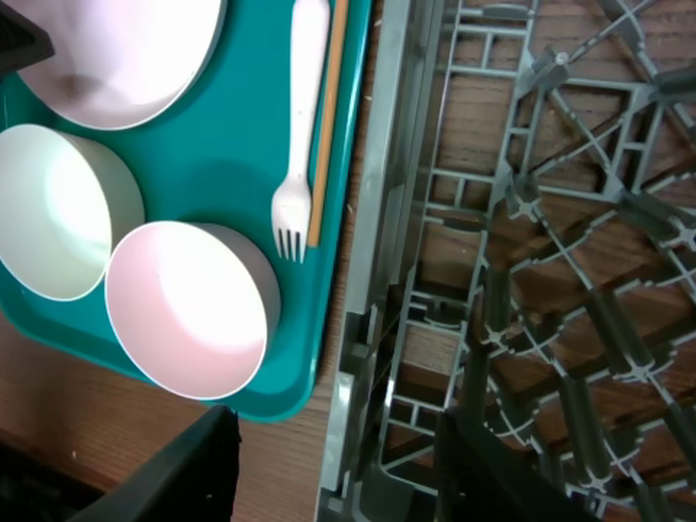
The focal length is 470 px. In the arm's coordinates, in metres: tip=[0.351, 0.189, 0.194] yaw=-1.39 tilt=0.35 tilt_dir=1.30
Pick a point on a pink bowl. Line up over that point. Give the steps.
Pink bowl: pixel (192, 284)
Going straight down, the gripper lands at: (441, 233)
Error right in the picture ≈ -0.173 m
Error up in the picture ≈ -0.052 m
Picture right, in the arm's axes = (cos(yaw), sin(yaw)) = (cos(-1.39), sin(-1.39)) = (0.180, -0.984)
Picture up, in the arm's axes = (-sin(yaw), cos(yaw)) = (0.984, 0.180)
Move = error right · picture right + error up · picture up = -0.173 · (0.180, -0.984) + (-0.052) · (0.984, 0.180) = (-0.082, 0.161) m
Goal = tip + move = (0.351, 0.189) + (-0.082, 0.161) = (0.269, 0.350) m
Distance to move = √((-0.082)² + 0.161²) = 0.181 m
Lined up before moving (within 0.02 m)? 0.181 ≥ 0.02, so no
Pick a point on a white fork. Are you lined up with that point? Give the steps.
White fork: pixel (305, 51)
Going straight down, the gripper lands at: (441, 233)
Error right in the picture ≈ -0.081 m
Error up in the picture ≈ 0.099 m
Picture right, in the arm's axes = (cos(yaw), sin(yaw)) = (cos(-1.39), sin(-1.39)) = (0.180, -0.984)
Picture up, in the arm's axes = (-sin(yaw), cos(yaw)) = (0.984, 0.180)
Move = error right · picture right + error up · picture up = -0.081 · (0.180, -0.984) + 0.099 · (0.984, 0.180) = (0.083, 0.098) m
Goal = tip + move = (0.351, 0.189) + (0.083, 0.098) = (0.434, 0.287) m
Distance to move = √(0.083² + 0.098²) = 0.128 m
Lined up (within 0.02 m)? 0.128 ≥ 0.02, so no
